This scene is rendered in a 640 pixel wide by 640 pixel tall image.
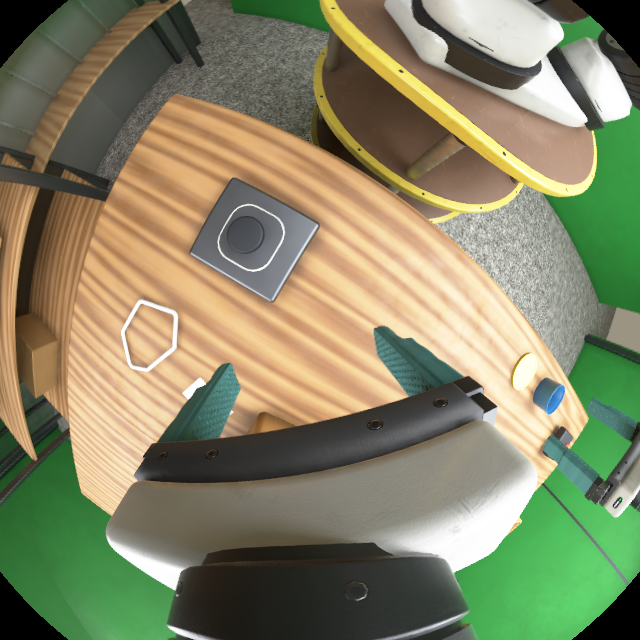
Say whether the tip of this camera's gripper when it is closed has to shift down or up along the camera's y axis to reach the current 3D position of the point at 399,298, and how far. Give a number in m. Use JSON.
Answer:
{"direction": "up", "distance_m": 0.066}

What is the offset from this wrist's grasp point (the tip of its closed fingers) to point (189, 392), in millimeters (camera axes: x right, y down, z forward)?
(-232, 105, 217)

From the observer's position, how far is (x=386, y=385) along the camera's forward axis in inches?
16.61

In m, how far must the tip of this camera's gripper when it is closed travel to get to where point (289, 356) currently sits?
0.221

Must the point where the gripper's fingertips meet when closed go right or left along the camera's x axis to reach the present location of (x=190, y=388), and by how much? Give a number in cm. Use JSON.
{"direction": "left", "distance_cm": 22.8}

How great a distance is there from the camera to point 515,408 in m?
0.472

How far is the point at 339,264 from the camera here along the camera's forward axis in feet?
1.214

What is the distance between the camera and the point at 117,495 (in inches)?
19.00

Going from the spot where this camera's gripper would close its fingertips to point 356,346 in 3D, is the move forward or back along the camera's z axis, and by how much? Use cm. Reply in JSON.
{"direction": "forward", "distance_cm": 21.8}

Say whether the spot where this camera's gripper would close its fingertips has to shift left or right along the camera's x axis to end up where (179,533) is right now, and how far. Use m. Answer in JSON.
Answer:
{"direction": "left", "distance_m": 0.020}

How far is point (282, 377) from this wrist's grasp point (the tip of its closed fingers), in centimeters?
23.9

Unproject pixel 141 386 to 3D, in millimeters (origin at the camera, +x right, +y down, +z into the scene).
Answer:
(-365, 136, 396)

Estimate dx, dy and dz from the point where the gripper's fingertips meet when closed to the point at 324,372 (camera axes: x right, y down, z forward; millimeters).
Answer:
(19, 58, 225)

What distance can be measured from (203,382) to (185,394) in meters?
0.053

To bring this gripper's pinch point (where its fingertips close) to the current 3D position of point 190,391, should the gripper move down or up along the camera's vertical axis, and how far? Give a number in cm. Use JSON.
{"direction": "down", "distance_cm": 10.3}

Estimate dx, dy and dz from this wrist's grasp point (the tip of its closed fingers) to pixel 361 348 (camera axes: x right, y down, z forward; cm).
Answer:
(8.1, 1.7, 22.0)

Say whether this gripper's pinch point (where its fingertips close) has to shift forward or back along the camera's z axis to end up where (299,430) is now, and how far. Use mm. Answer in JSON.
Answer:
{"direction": "back", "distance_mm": 114}

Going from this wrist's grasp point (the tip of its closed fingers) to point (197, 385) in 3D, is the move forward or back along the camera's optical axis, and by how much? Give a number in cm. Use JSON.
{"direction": "forward", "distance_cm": 21.5}
